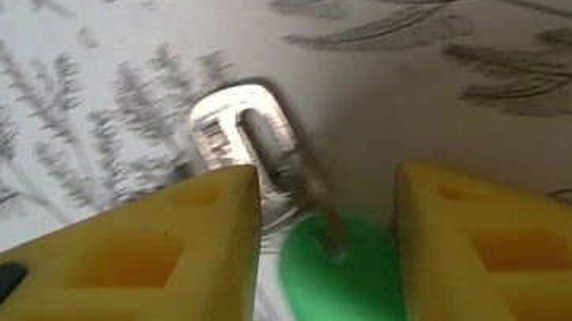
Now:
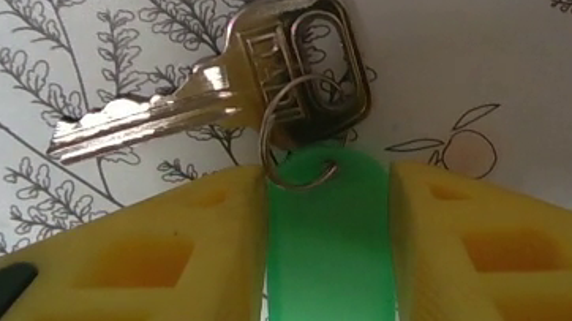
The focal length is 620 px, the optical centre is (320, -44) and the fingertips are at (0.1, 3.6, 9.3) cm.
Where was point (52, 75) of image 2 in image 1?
[71, 163]
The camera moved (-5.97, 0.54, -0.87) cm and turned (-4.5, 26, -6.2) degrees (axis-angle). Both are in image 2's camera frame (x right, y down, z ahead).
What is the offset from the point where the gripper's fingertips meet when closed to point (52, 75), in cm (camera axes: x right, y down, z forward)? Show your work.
Match in image 1: (71, 163)
Lens distortion: small
With the camera's turn undone = (71, 163) rotated by (4.5, -26, 6.2) degrees = (-381, 121)
Shift in x = -381 - 52 = -433 px
Pixels from centre = -381 - 320 = -701 px
Depth = (focal length * move right - pixels from centre * move ahead) / shift = (620 * (-5.97) - (-701) * (-0.87)) / (-433) = (-3701.4 - 609.87) / (-433) = -4311.27 / (-433) = 10.0 cm
Right of the camera = (x - centre x) * depth / focal length = (52 - 320) * 10.0 / 620 = -4.3 cm
Down from the camera = (y - centre y) * depth / focal length = (75 - (-44)) * 10.0 / 620 = 1.9 cm
Offset = (right, down, depth) - fingertips = (-4.3, 1.9, 10.0) - (0.1, 3.6, 9.3) = (-4.4, -1.7, 0.7) cm
Between the fingers? maybe
